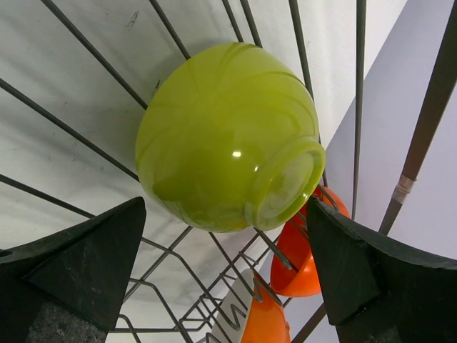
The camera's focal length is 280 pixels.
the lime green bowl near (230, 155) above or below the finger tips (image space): above
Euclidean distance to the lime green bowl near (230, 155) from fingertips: 4.3 centimetres
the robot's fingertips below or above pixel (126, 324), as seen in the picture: above
